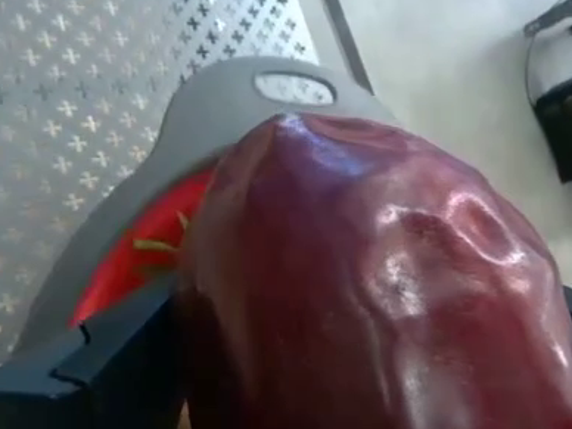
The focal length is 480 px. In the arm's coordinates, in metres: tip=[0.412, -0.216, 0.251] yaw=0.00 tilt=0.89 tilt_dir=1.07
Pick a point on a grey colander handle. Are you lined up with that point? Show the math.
Grey colander handle: pixel (294, 87)
Spot straight below the gripper: (356, 287)
Offset right in the image ≈ 0.003 m
Offset up in the image ≈ 0.080 m
Image right, in the arm's axes = (cos(yaw), sin(yaw)) = (cos(0.00), sin(0.00)) = (1.000, 0.000)
Image up, in the arm's axes = (-sin(yaw), cos(yaw)) = (0.000, 1.000)
Move = offset right × image right + offset up × image up = 0.003 × (1.000, 0.000) + 0.080 × (0.000, 1.000) = (0.003, 0.080) m
Goal = tip + move = (0.412, -0.216) + (0.003, 0.080) = (0.415, -0.136) m
Distance to move = √(0.003² + 0.080²) = 0.080 m
Lined up (within 0.02 m)? 0.080 ≥ 0.02, so no
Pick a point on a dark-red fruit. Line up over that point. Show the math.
Dark-red fruit: pixel (386, 297)
Spot straight below the gripper: (356, 287)
Offset right in the image ≈ -0.025 m (as if seen from straight overhead; perspective puts the point's pixel right of the landing spot)
Offset up in the image ≈ -0.012 m
Image right, in the arm's axes = (cos(yaw), sin(yaw)) = (cos(0.00), sin(0.00)) = (1.000, 0.000)
Image up, in the arm's axes = (-sin(yaw), cos(yaw)) = (0.000, 1.000)
Move = offset right × image right + offset up × image up = -0.025 × (1.000, 0.000) + (-0.012) × (0.000, 1.000) = (-0.025, -0.012) m
Goal = tip + move = (0.412, -0.216) + (-0.025, -0.012) = (0.387, -0.228) m
Distance to move = √((-0.025)² + (-0.012)²) = 0.028 m
Lined up to begin with (within 0.02 m)? 0.028 ≥ 0.02, so no
